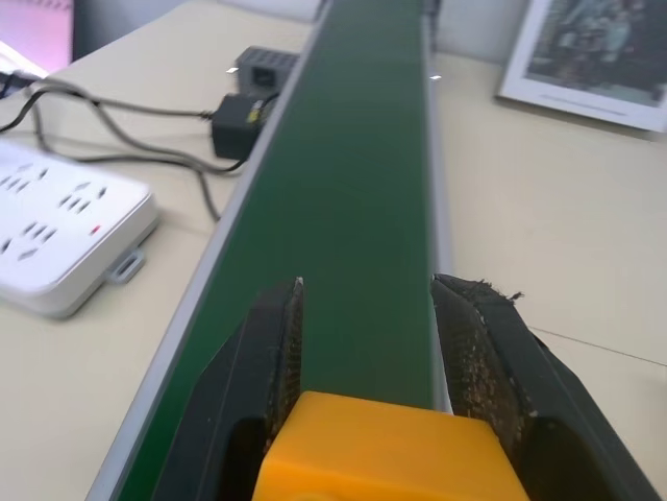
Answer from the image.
Is there a white power strip in this image? Answer yes or no.

yes

I want to know how far pixel (168, 41) is from the camera. Tell me briefly.

The distance between the lens and pixel (168, 41) is 49.7 cm.

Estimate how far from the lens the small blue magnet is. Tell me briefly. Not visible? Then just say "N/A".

N/A

Of pixel (317, 25) and pixel (220, 270), which has the smaller depth? Answer in a sentence.

Of pixel (317, 25) and pixel (220, 270), the lower depth value goes to pixel (220, 270).

